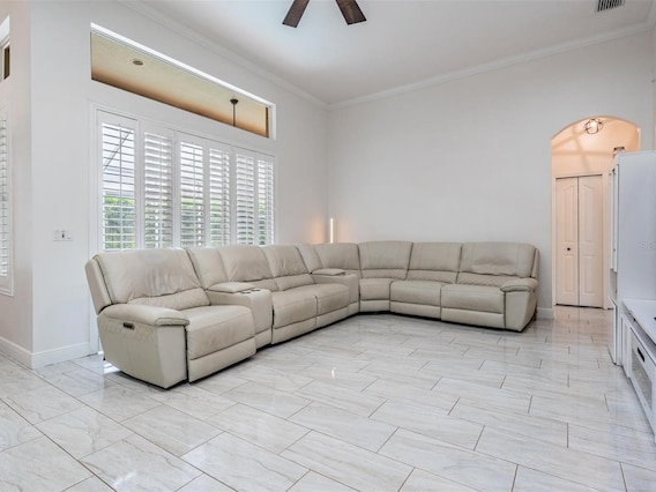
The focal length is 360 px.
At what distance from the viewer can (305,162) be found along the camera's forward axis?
6262 mm

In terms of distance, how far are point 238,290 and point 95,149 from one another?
75.5 inches

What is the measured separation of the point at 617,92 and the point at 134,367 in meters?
6.01

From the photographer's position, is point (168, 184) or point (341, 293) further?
point (341, 293)

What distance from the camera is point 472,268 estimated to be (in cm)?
511

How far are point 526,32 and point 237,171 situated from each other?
394cm

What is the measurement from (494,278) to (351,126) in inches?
141

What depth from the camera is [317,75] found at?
5.49 meters

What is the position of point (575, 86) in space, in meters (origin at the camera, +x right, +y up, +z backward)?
(3.16, 2.05, -4.80)

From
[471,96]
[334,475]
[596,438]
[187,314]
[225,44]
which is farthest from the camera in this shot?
[471,96]

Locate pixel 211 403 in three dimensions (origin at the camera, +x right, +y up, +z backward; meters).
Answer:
(-0.78, -1.06, -2.41)

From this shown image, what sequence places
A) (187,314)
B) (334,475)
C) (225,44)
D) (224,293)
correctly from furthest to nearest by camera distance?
(225,44) → (224,293) → (187,314) → (334,475)

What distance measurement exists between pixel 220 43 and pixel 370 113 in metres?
2.83

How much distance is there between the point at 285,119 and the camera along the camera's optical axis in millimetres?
5795

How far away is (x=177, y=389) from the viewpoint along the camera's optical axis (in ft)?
8.63

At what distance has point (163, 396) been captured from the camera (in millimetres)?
2510

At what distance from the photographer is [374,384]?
2.76 meters

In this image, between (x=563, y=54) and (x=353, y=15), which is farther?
(x=563, y=54)

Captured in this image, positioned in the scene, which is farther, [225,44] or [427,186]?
[427,186]

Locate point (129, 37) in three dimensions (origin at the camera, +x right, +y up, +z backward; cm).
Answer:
(-204, 214, -364)

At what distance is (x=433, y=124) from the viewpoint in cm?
579

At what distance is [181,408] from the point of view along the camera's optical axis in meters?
2.34

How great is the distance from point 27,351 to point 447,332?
4220 millimetres
